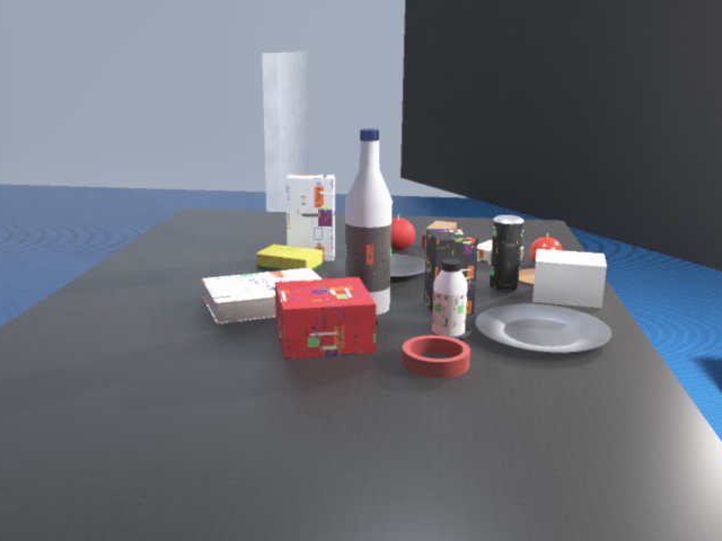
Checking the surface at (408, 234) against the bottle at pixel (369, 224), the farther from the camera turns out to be the surface at (408, 234).
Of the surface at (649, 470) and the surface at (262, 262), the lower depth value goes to the surface at (649, 470).
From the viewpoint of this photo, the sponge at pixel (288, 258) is 1.5 meters away.
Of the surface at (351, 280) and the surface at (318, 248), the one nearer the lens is the surface at (351, 280).
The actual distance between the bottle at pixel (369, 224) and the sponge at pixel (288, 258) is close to 0.3 meters.
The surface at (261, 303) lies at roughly 1.2 meters from the camera.
